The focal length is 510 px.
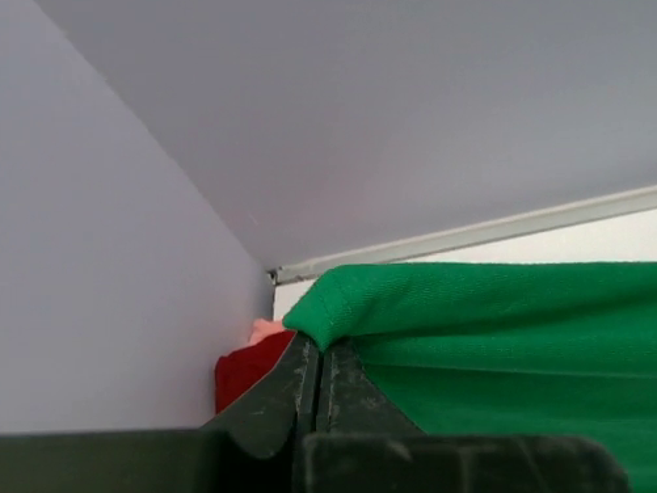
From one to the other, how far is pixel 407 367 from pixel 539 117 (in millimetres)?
515

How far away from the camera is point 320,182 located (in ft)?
2.188

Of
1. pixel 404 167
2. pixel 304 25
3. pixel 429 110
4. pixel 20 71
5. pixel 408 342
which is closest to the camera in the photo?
pixel 408 342

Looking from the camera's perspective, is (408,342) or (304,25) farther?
(304,25)

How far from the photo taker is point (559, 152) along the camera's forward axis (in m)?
0.624

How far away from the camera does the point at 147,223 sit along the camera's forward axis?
556mm

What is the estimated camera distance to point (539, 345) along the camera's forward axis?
0.143 metres

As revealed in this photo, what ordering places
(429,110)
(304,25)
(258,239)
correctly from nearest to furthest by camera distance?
(304,25) < (429,110) < (258,239)

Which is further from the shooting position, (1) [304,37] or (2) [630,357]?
(1) [304,37]

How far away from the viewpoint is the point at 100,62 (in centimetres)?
52.7

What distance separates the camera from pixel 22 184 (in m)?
0.415

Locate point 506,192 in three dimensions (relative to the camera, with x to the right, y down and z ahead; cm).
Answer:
(23.8, -7.2, 68.0)

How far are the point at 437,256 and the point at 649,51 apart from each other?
34.1 centimetres

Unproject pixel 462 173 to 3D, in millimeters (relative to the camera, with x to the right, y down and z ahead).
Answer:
(170, -92, 653)

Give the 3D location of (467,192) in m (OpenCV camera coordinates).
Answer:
(0.185, -0.072, 0.680)

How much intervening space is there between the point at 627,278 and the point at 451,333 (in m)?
0.055

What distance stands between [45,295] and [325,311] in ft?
1.167

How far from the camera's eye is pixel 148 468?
1.25 inches

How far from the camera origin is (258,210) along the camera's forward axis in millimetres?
709

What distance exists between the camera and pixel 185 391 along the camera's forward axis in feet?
1.813

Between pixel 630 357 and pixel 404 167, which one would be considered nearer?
pixel 630 357

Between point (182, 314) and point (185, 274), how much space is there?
0.161 feet

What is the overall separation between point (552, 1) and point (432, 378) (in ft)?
1.487
